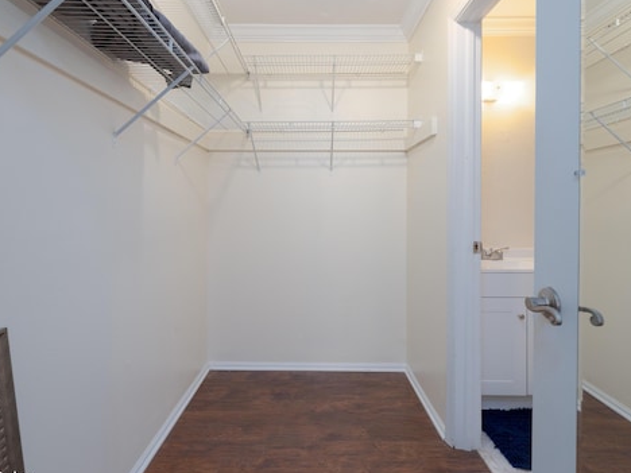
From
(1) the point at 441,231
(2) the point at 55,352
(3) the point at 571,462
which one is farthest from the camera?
(1) the point at 441,231

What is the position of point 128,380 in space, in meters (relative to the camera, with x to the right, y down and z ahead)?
(-0.85, 0.65, 1.55)

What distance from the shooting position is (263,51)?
8.21ft

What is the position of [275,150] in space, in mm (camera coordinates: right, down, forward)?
(-317, -694, 2597)

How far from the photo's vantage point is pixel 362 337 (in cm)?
270

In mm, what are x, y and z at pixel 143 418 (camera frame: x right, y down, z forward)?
(-854, 896, 1710)

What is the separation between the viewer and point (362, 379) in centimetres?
257

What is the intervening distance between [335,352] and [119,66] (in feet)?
7.66

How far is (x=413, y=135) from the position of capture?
2340mm

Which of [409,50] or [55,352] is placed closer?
[55,352]

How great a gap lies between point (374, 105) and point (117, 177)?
191 cm

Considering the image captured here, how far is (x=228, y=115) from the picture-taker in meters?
2.30

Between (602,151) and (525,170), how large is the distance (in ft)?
6.29

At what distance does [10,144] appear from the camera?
0.91 meters

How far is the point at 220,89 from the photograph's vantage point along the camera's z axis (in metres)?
2.58

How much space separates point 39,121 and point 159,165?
2.67 ft

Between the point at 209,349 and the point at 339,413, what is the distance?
1169 millimetres

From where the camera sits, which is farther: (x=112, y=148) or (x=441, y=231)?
(x=441, y=231)

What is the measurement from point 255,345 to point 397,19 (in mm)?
2720

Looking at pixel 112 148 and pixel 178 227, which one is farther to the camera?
pixel 178 227

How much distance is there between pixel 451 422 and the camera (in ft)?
6.01

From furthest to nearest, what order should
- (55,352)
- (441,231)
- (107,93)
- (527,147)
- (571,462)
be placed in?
(527,147), (441,231), (107,93), (55,352), (571,462)

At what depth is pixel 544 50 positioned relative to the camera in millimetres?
899
